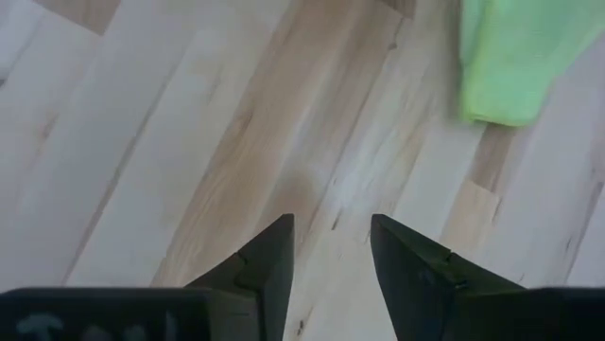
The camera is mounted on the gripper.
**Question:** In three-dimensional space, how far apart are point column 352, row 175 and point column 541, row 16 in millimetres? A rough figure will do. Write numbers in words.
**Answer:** One hundred eighty millimetres

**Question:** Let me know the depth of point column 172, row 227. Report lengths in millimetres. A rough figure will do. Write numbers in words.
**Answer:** One hundred ninety-one millimetres

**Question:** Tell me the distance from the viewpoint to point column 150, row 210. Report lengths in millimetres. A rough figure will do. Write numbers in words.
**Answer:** One hundred eighty-eight millimetres

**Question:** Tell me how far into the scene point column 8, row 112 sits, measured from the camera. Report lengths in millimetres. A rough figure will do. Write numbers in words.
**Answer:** One hundred seventy millimetres

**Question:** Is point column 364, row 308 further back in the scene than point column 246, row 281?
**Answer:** Yes

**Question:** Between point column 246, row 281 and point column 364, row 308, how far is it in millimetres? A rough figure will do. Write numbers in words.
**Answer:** One hundred eighty-five millimetres

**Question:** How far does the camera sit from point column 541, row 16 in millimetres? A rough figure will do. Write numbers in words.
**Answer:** Two hundred twenty millimetres

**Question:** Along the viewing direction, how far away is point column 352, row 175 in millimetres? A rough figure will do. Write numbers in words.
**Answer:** Two hundred sixteen millimetres

